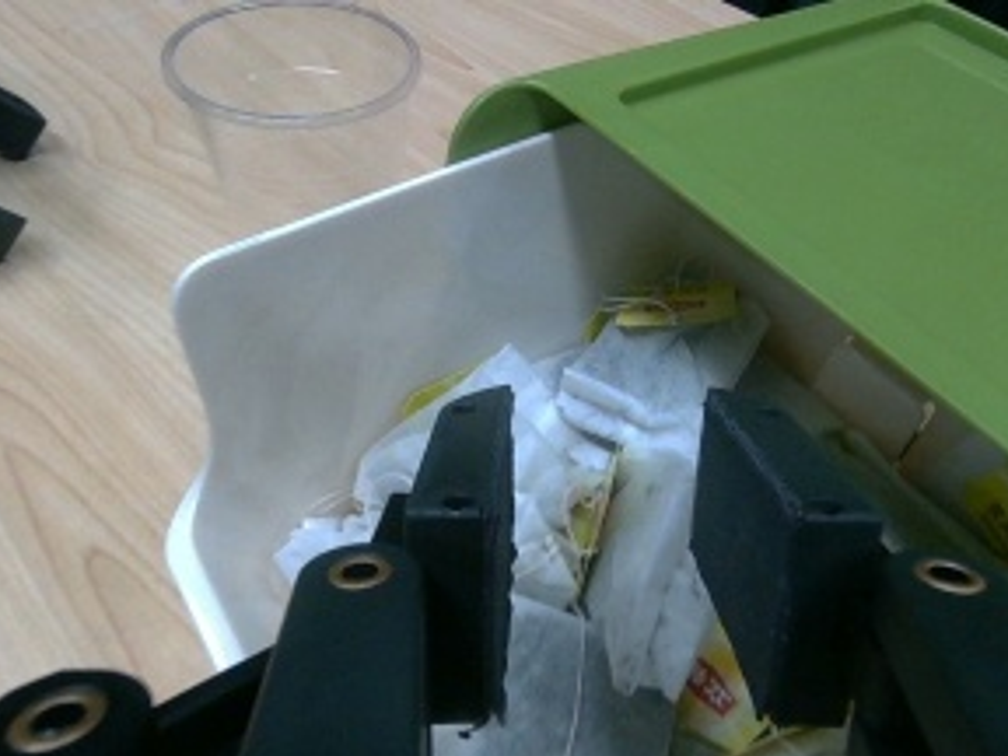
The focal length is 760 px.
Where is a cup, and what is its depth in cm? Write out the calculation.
Position in the image: (292, 71)
Endpoints: (202, 132), (418, 60)
Size in the image = sqrt((418 - 202)^2 + (132 - 60)^2) = 228 px
True size: about 6.6 cm
Distance = focal length * true size / size in the image = 760 * 6.6 / 228 = 22.0 cm
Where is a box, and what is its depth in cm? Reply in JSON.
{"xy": [957, 208], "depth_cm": 13.9}
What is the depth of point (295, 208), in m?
0.221
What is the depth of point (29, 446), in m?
0.233
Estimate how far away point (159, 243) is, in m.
0.297
